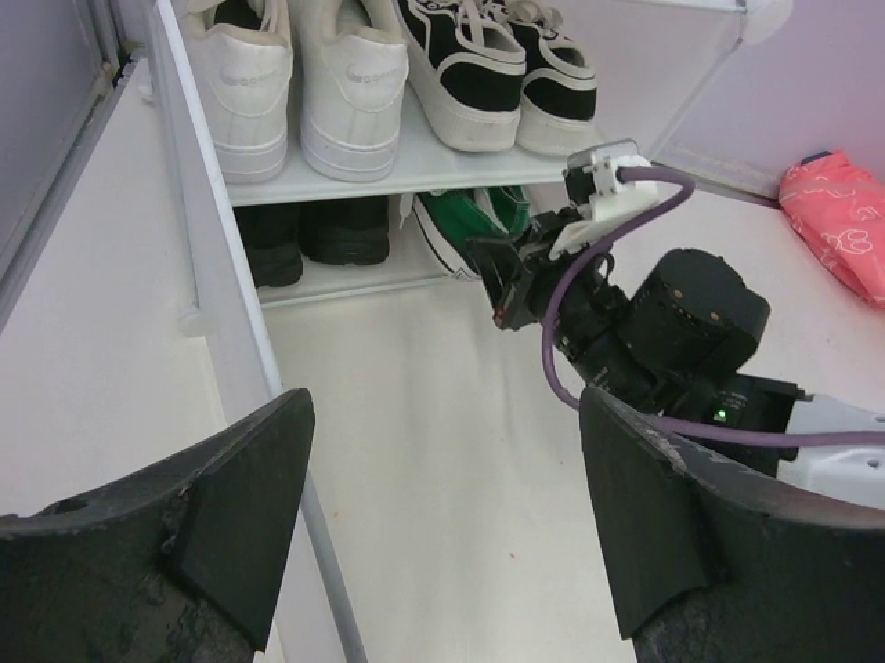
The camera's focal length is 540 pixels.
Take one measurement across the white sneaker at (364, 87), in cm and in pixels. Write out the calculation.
Real span ~ 7.2 cm
Edges: (304, 92), (404, 84)
Apparent span = sqrt((404 - 304)**2 + (92 - 84)**2) = 100 px
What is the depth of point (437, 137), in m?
0.472
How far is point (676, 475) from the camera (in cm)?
8.6
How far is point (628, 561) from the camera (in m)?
0.108
